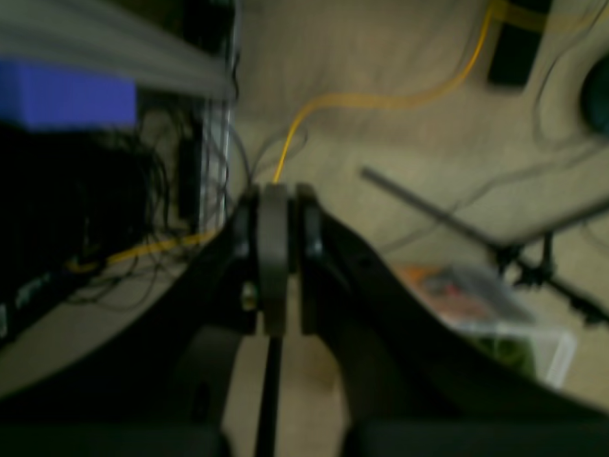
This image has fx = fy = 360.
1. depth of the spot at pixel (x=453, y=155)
856mm
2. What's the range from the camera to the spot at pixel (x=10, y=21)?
201mm
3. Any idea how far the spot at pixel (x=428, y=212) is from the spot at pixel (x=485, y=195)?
140mm
